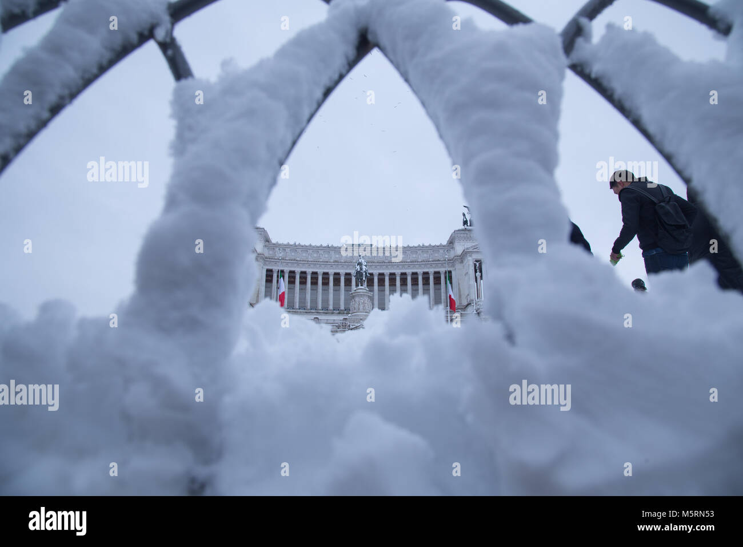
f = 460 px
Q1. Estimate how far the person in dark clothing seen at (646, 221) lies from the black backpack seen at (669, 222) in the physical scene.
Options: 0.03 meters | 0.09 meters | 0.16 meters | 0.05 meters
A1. 0.16 meters

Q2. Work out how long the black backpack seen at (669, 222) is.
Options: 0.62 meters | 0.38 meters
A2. 0.62 meters

